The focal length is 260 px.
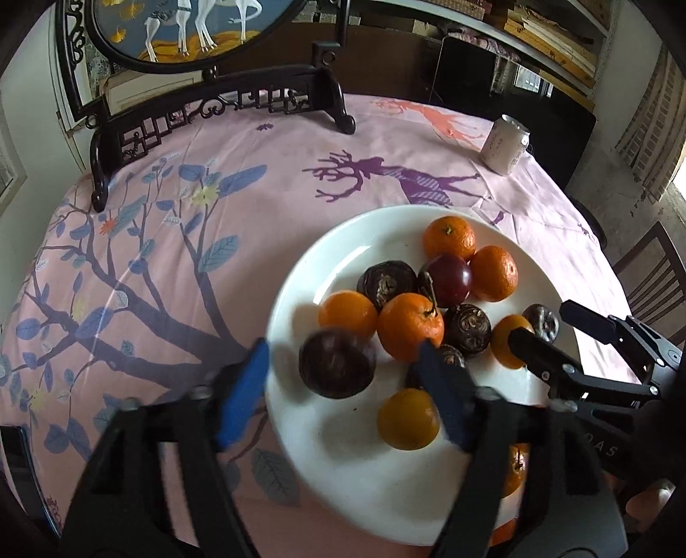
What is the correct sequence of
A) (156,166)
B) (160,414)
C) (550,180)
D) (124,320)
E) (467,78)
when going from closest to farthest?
(160,414), (124,320), (156,166), (550,180), (467,78)

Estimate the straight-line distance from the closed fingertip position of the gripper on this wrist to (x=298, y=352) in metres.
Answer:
0.035

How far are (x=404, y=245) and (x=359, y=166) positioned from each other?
0.436ft

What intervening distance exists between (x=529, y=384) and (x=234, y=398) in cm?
21.7

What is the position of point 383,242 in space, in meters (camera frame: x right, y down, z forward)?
(0.032, -0.024, 0.207)

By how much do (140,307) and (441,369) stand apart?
0.722ft

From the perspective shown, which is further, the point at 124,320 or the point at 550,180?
the point at 550,180

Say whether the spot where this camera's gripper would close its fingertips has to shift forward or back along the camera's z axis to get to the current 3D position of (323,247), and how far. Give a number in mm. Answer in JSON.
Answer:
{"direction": "forward", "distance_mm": 48}

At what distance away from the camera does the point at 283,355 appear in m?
0.139

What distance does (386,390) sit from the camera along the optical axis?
15.6cm

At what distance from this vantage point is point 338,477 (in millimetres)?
110

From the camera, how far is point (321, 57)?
0.292m

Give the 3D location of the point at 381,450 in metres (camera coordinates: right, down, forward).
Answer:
(0.024, 0.108, 0.133)

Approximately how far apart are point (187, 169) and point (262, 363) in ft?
0.915

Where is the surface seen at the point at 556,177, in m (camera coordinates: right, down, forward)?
(1.146, -0.506, 1.000)

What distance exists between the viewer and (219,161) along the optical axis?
27.6 cm

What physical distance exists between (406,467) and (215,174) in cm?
32.3

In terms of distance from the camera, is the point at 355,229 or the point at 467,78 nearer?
the point at 355,229

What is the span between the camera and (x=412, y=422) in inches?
4.60

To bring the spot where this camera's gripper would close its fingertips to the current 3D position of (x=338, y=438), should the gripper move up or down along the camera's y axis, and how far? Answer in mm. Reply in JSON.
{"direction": "down", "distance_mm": 63}

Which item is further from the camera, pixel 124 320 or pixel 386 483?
pixel 124 320

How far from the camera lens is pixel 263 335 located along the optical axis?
6.76 inches

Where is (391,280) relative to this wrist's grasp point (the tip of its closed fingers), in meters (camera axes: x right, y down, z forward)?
(0.034, -0.029, 0.048)

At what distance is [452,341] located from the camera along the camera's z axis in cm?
16.3

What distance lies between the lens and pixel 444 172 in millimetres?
316

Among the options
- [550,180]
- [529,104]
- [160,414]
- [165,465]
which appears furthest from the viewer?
[529,104]

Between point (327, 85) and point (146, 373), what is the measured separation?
1.360 feet
